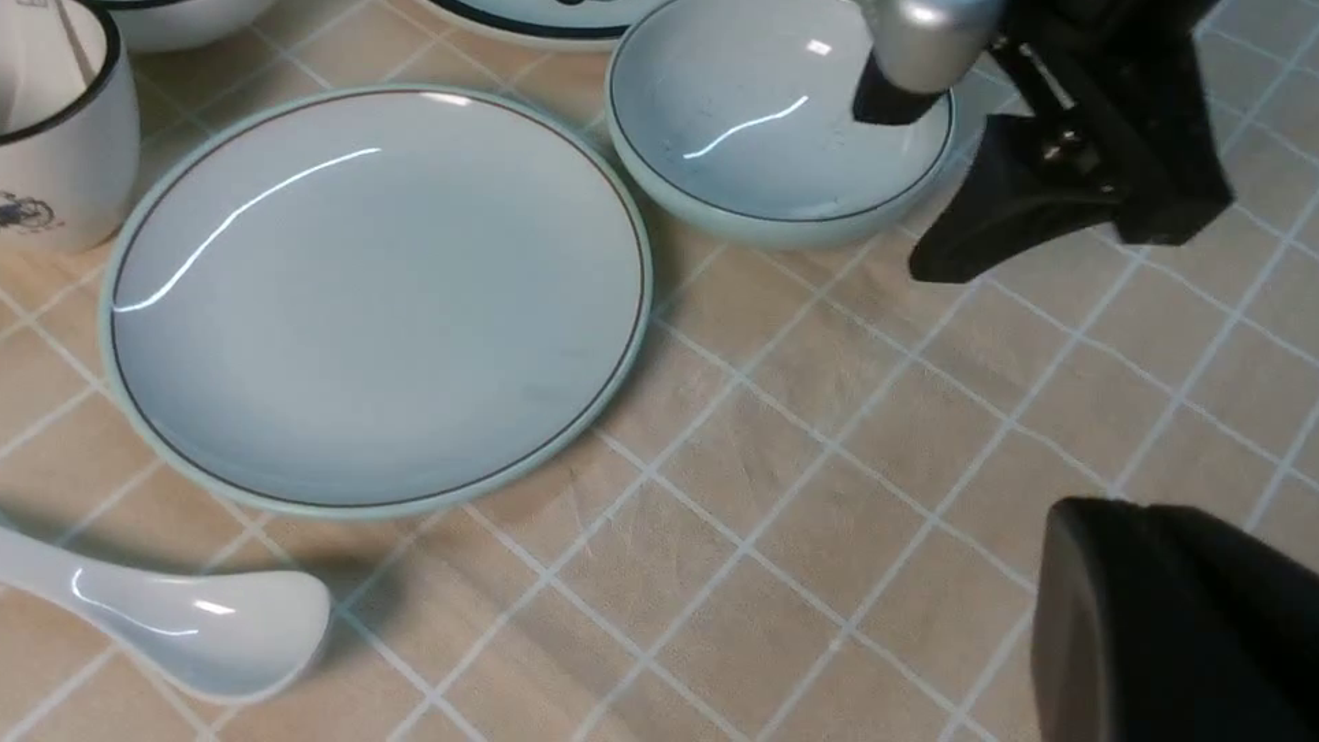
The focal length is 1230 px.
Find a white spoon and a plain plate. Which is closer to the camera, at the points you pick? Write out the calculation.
White spoon: at (137, 613), depth ≈ 35.9 cm
Plain plate: at (374, 296), depth ≈ 42.9 cm
Compare the depths: 35.9 < 42.9
Closer: white spoon
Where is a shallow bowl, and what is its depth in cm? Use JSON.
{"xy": [751, 112], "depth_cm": 49.4}
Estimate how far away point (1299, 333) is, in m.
0.451
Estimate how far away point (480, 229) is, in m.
0.449
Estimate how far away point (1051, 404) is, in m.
0.425
